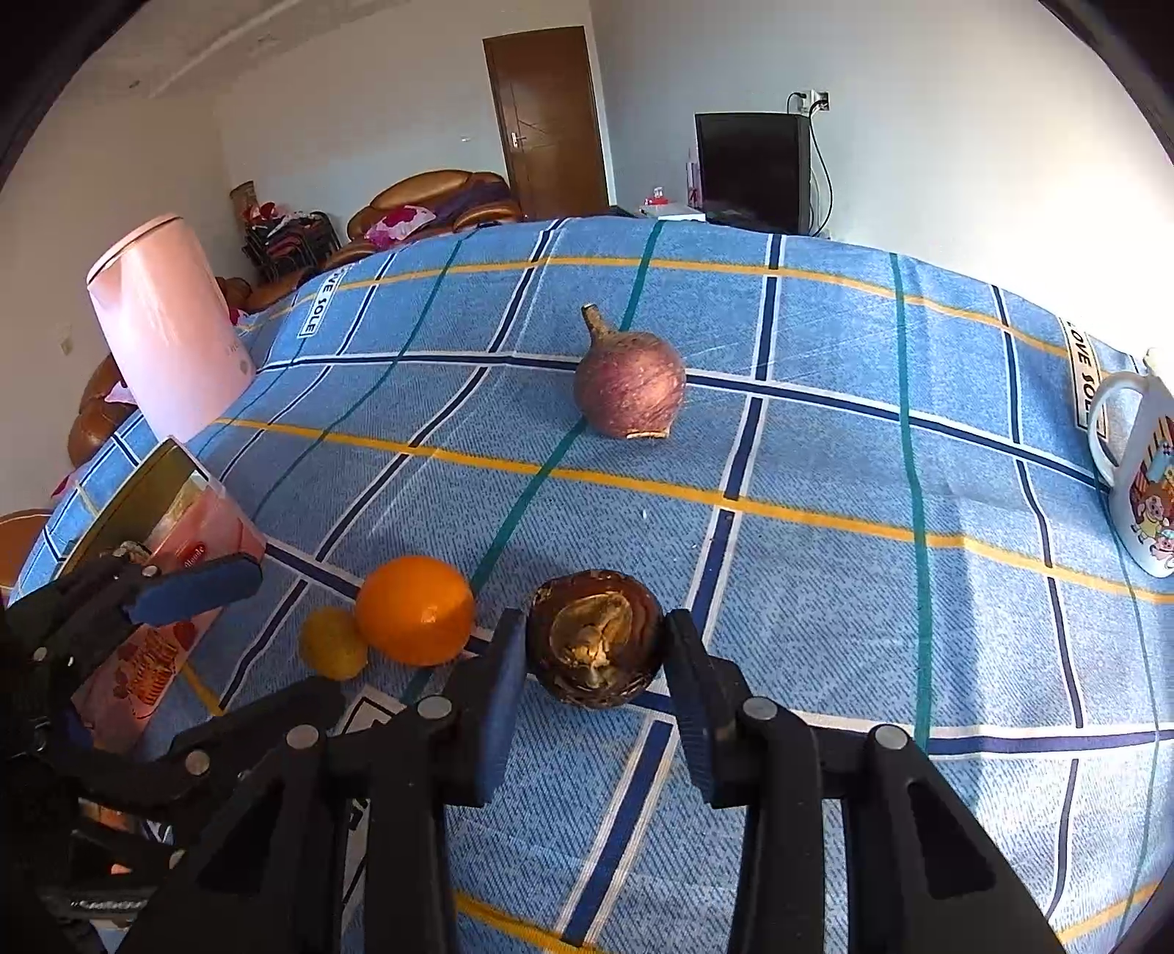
How much jaw opening does the purple-brown fruit near column 629, row 382 require? 1.8 inches
I need the actual distance from the orange near column 413, row 607 to the blue checked cloth near column 870, row 501, not the on-screen one. Around 6.6 inches, point to point.
What's the distance from my viewpoint to the orange near column 413, row 607? That's 4.7 inches.
